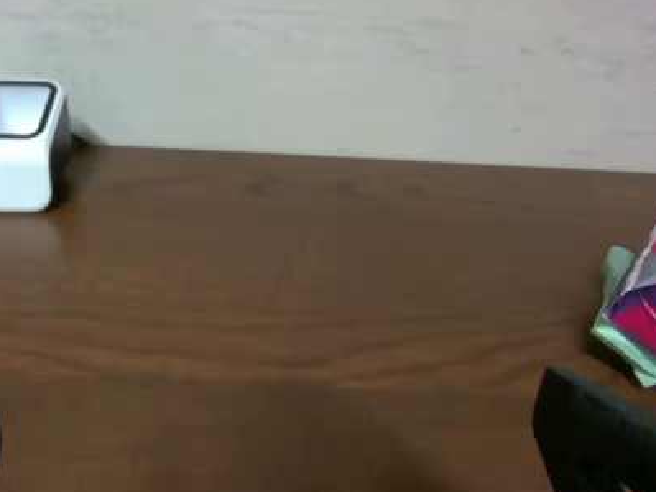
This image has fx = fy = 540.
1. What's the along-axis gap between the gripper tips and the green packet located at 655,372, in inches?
7.2 inches
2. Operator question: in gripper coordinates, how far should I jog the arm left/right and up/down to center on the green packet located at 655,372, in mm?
239 millimeters right, 137 millimeters down
